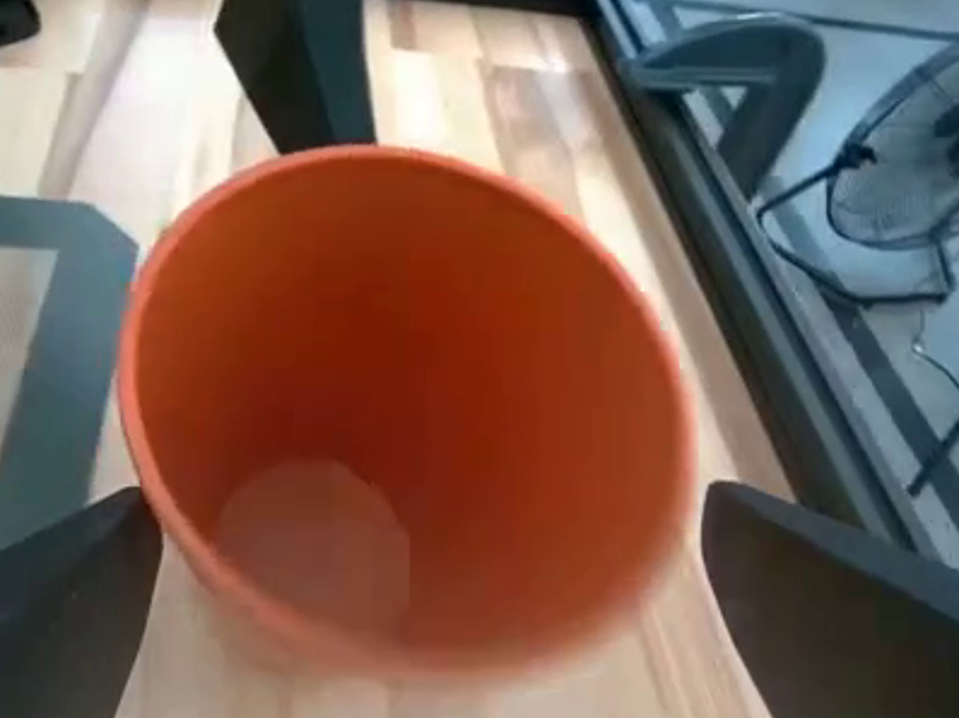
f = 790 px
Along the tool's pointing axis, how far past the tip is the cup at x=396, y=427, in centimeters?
6.5 cm
